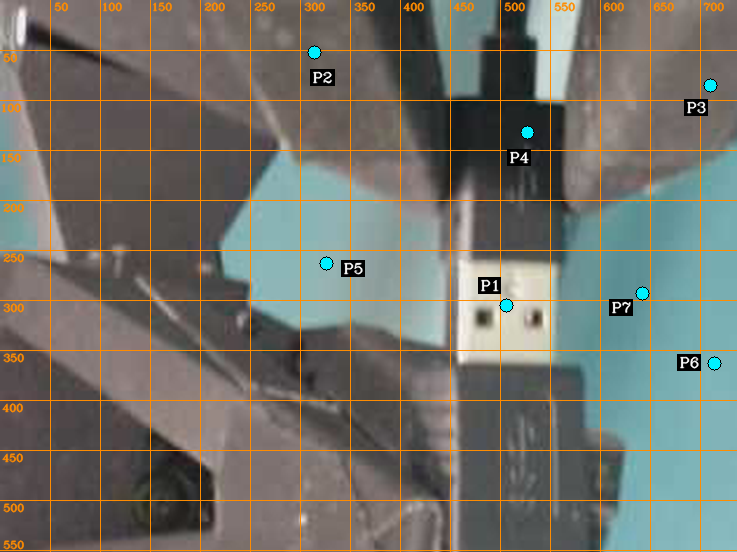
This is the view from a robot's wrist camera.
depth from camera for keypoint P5 0.766 m.
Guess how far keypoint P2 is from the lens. 0.103 m.
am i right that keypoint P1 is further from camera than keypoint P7 No.
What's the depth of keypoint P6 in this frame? 0.442 m.
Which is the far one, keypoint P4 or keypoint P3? Keypoint P4.
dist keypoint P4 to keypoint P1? 0.017 m.
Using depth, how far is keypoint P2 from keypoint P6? 0.357 m.
